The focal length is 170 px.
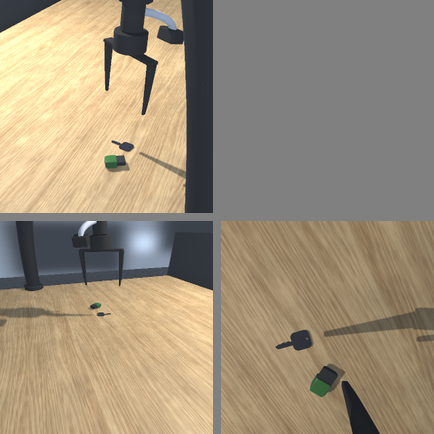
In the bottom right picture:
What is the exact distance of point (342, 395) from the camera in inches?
9.81

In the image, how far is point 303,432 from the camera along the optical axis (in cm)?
26.2

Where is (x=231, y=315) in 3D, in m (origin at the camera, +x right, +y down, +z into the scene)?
(-0.131, -0.016, 0.229)

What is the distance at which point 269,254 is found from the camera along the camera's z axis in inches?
8.45

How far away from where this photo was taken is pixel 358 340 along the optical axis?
0.767 ft

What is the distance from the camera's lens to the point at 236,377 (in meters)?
0.246

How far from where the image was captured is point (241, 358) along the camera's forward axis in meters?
0.240

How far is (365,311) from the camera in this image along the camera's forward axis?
22.6 centimetres

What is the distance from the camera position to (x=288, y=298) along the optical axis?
224 millimetres

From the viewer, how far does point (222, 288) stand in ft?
0.730

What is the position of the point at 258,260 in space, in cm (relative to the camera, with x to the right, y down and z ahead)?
(-8.6, -8.3, 21.6)
